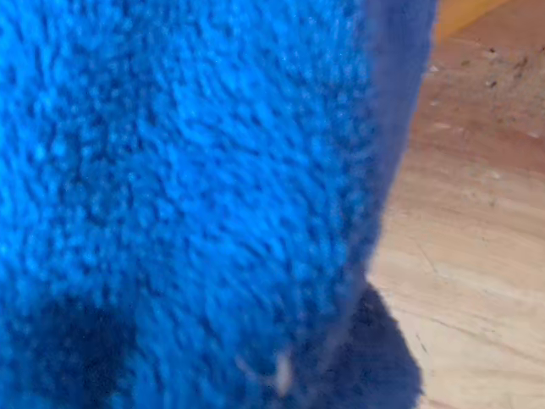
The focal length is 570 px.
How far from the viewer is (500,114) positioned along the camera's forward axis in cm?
23.6

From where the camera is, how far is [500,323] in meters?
0.242

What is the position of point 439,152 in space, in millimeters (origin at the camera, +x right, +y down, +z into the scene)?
(57, -20, 237)

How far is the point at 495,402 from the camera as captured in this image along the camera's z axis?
244 mm

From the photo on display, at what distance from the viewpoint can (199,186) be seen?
6.6cm

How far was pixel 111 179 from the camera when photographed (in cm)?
6.3

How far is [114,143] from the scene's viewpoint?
62mm

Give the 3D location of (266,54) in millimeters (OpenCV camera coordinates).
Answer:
(-1, -15, 64)

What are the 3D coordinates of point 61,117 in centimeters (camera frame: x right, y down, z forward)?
(-2.3, -0.8, 5.9)

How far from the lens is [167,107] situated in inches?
2.48

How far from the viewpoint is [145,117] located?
6.3 cm

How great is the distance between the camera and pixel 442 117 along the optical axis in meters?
0.236
